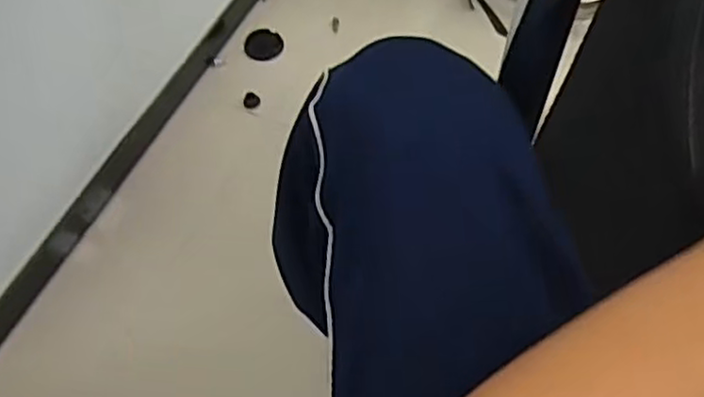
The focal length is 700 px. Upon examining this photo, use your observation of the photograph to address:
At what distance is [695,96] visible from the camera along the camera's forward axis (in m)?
0.286

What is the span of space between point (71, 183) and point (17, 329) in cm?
17.6

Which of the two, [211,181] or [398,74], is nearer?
[398,74]

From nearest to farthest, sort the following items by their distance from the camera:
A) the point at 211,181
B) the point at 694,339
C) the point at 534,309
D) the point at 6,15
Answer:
the point at 694,339 < the point at 534,309 < the point at 6,15 < the point at 211,181

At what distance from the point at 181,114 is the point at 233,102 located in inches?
2.80

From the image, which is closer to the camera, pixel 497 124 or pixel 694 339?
pixel 694 339

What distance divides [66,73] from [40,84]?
42mm

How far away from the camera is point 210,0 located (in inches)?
38.85

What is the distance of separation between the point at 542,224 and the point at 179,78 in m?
0.742

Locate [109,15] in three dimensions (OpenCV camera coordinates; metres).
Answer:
(-0.300, -0.227, 0.869)

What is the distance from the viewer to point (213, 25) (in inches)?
39.40

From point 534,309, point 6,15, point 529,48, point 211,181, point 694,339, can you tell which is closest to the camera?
point 694,339

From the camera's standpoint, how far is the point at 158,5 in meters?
0.925

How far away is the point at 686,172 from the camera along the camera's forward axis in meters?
0.292

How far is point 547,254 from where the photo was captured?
0.961ft

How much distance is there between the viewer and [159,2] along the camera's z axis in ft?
3.029

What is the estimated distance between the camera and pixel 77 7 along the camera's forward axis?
2.707 feet

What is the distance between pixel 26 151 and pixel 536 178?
63.5cm

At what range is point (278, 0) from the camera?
1061mm

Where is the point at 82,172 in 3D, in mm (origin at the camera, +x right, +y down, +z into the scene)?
(-327, -32, 849)

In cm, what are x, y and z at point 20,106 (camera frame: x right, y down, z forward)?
(-35.7, -9.9, 75.4)

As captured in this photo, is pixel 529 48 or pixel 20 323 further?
pixel 20 323

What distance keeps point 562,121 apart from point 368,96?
158mm
